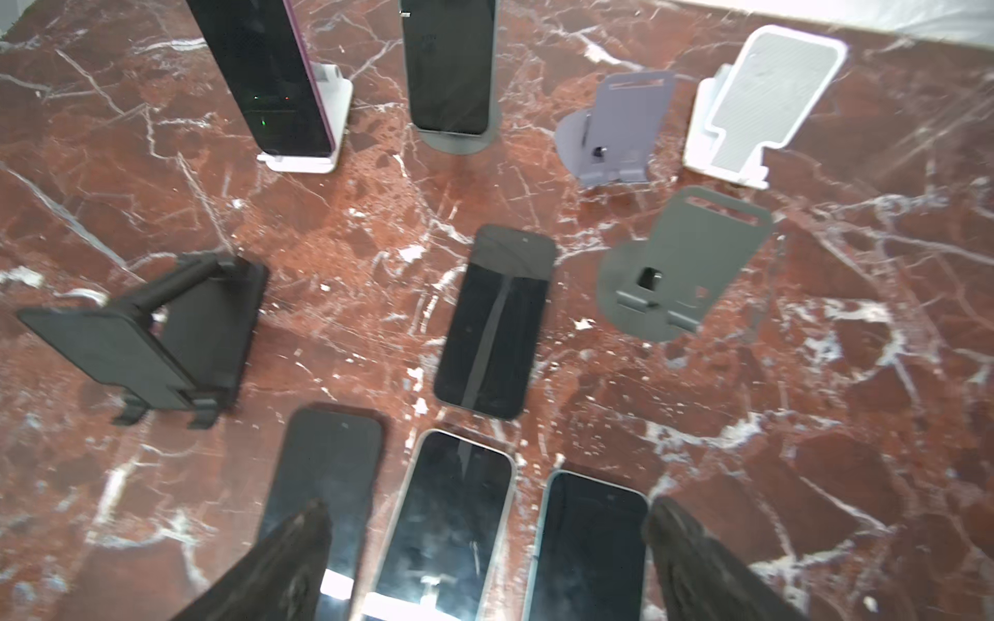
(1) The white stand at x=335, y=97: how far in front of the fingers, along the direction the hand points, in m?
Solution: Measured along the approach axis, the fingertips are short of the white stand at x=335, y=97 by 0.349 m.
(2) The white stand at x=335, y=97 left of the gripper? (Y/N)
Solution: Y
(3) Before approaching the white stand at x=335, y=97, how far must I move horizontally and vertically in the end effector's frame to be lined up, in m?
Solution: To center the white stand at x=335, y=97 on the tool axis, the gripper moves 0.146 m left and 0.110 m up.
